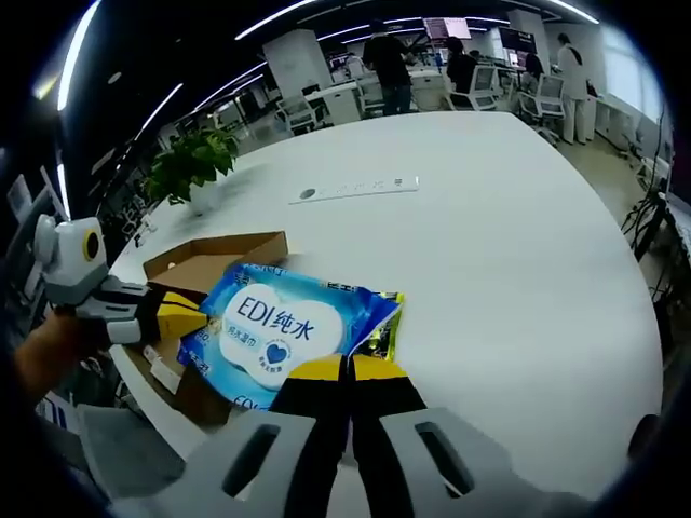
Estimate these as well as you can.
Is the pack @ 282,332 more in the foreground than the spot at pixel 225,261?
Yes.
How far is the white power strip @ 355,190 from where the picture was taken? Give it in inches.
18 inches.
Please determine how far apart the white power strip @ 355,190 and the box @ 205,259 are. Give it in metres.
The distance is about 0.36 metres.
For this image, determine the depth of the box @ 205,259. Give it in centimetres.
It's roughly 42 centimetres from the lens.
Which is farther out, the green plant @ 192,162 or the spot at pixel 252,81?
The spot at pixel 252,81 is further.
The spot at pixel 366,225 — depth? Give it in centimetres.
Looks like 38 centimetres.
